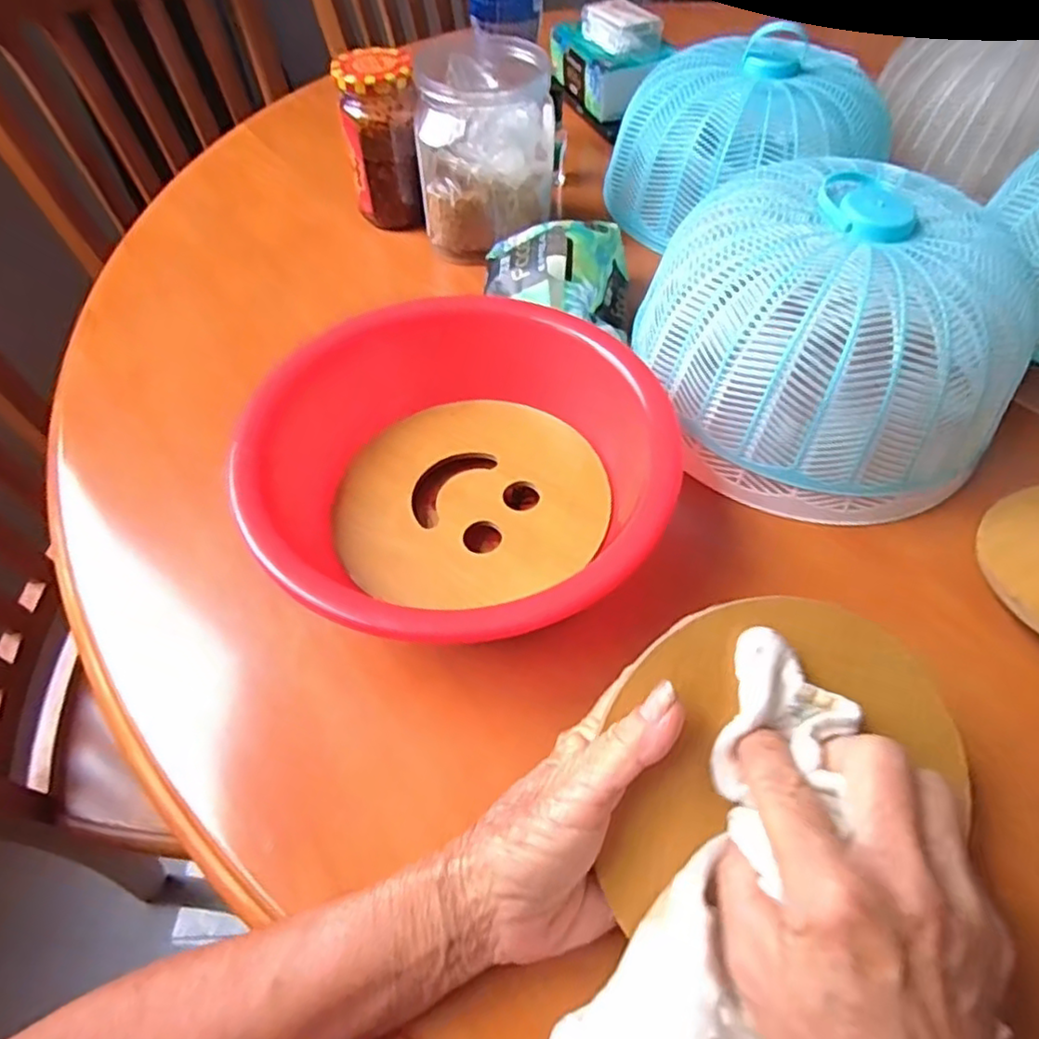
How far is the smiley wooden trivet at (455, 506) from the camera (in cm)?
40.0
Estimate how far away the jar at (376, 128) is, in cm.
56.9
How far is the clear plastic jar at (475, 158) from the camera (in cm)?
54.3
